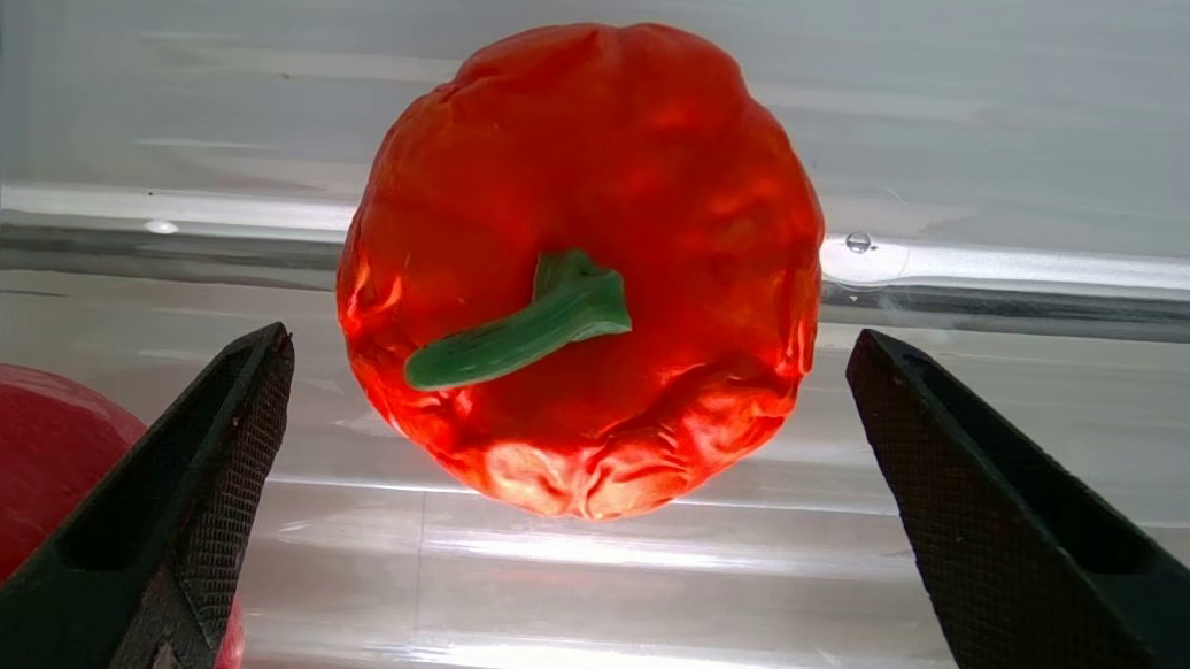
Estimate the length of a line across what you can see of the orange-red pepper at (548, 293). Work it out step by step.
Physical span ≈ 7.4 cm
Opposite edges: (375, 405), (787, 140)
Apparent span = √((787 - 375)² + (405 - 140)²) = 490 px
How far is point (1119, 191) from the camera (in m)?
0.168
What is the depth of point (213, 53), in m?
0.167
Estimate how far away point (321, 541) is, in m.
0.182
